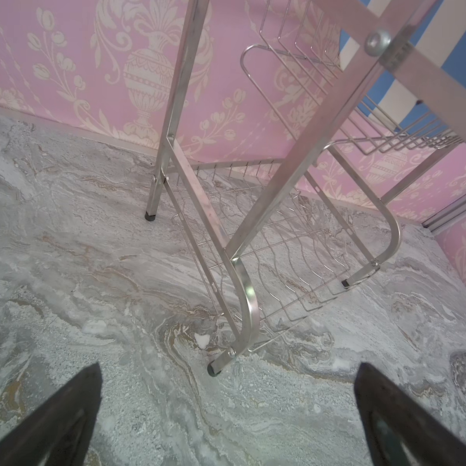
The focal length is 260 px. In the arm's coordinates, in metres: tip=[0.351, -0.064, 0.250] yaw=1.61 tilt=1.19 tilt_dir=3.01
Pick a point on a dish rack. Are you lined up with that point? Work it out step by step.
Dish rack: at (279, 248)
Going straight down, the gripper lands at: (132, 432)
Gap right in the picture: about 0.210 m
Gap up in the picture: about 0.266 m
Picture right, in the arm's axes = (cos(yaw), sin(yaw)) = (cos(1.61), sin(1.61)) = (-0.039, 0.999)
Picture up, in the arm's axes = (-sin(yaw), cos(yaw)) = (-0.999, -0.039)
Move = gap right * picture right + gap up * picture up = 0.210 * (-0.039, 0.999) + 0.266 * (-0.999, -0.039) = (-0.274, 0.199) m
New position = tip + move = (0.351, -0.064) + (-0.274, 0.199) = (0.077, 0.135) m
Length of the move = sqrt((-0.274)^2 + 0.199^2) = 0.339 m
Lined up (within 0.02 m)? 0.339 >= 0.02, so no
